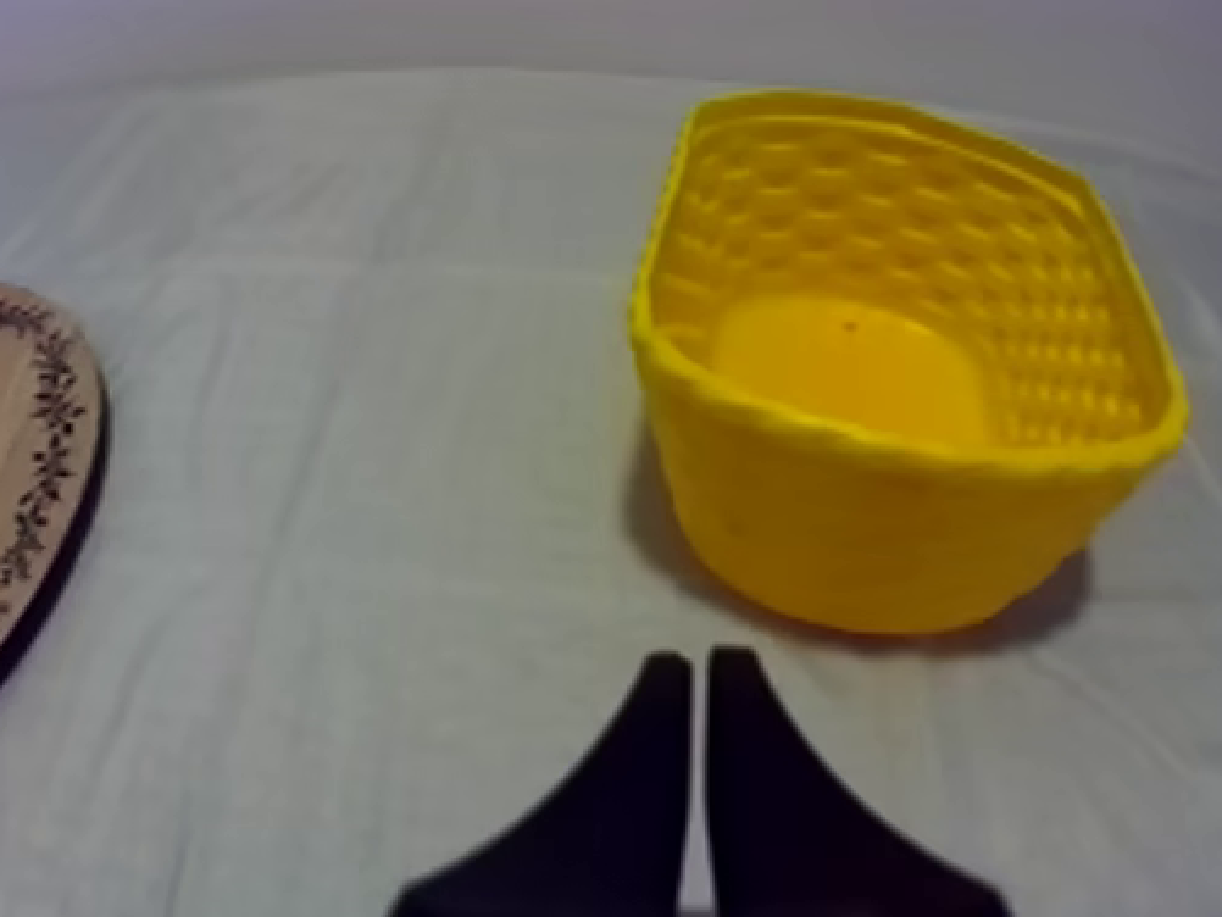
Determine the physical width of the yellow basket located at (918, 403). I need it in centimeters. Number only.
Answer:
15.7
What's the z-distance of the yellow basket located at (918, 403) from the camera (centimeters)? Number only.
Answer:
40.4
